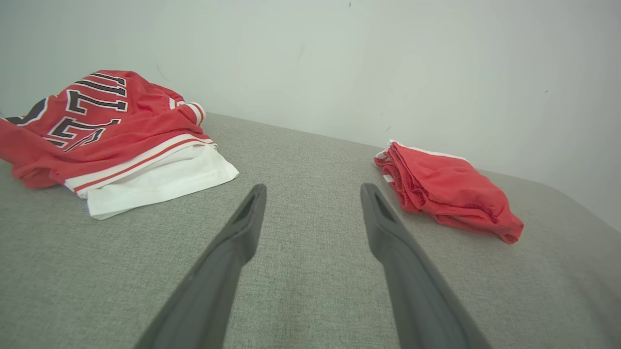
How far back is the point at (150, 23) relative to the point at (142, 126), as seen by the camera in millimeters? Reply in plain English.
Just about 239 millimeters.
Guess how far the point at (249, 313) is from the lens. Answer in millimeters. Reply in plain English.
Looks like 167 millimeters.
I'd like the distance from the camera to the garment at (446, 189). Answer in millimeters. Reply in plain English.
271 millimeters or so.
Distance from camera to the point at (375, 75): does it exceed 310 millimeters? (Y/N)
Y.
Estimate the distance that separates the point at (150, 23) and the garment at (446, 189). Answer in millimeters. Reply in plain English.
Estimated: 668 millimeters.
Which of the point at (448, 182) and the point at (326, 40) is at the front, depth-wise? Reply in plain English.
The point at (448, 182) is nearer.
